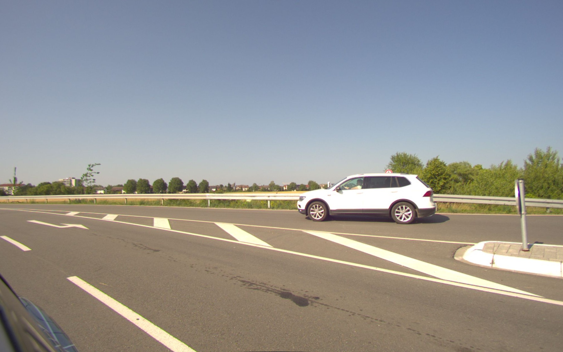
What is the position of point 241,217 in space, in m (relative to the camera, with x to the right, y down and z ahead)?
(-1.48, 1.69, 12.12)

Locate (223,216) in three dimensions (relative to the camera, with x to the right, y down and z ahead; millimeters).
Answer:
(-2306, 1709, 12577)

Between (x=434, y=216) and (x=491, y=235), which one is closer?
(x=491, y=235)

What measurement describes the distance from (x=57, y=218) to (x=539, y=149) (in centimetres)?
4003

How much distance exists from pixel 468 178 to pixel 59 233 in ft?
297

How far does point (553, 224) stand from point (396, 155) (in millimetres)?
58212

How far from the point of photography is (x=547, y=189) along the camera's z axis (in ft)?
83.3

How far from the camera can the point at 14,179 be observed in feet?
128

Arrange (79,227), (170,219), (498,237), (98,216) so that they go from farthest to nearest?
(98,216)
(170,219)
(79,227)
(498,237)

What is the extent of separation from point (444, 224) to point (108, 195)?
22.2 meters

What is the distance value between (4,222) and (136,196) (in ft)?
29.3

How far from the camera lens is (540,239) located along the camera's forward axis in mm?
6424

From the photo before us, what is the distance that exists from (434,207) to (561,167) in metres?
26.1

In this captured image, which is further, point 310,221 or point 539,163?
point 539,163

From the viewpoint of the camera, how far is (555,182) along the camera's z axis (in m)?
25.4

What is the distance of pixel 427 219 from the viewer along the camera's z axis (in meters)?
8.96

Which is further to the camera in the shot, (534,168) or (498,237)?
(534,168)

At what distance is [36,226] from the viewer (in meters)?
10.2

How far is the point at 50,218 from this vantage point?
1284 cm

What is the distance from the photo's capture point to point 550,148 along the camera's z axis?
29946mm

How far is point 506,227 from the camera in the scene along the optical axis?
26.4 ft

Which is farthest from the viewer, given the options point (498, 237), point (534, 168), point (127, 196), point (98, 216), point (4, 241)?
point (534, 168)

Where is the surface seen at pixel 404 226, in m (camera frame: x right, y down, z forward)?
(3.88, 1.51, 8.88)
